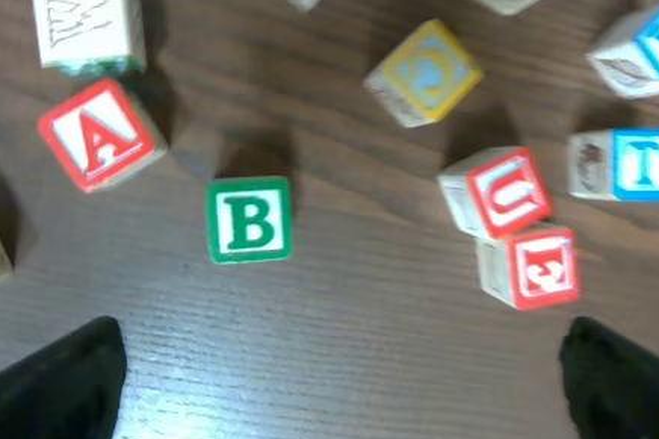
Prompt: So in this shot, is the block at column 428, row 73 right or left of the red-faced cube at column 105, row 141?
Response: right

Prompt: Would 8.2 cm of travel straight ahead put the fingertips short of the block at column 428, row 73? (yes/no)
Response: yes

Prompt: When the block at column 428, row 73 is moved to the red-faced cube at column 105, row 141, is the motion up or down in the image?
Response: down

